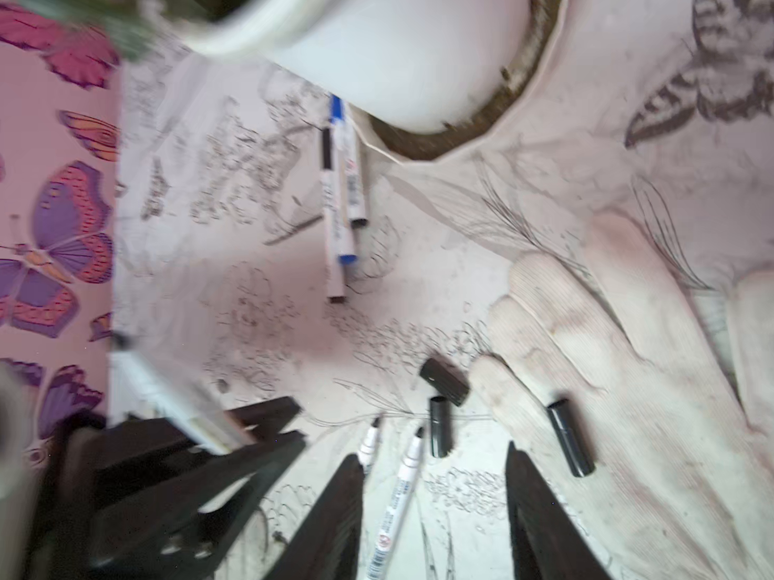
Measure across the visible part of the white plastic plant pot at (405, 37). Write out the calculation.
Real span ≈ 16.5 cm
Edges: (191, 48), (518, 48)
Span in the image = 518 - 191 = 327 px
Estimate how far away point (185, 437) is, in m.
0.163
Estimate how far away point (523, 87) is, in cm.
21.4
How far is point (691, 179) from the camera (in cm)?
17.3
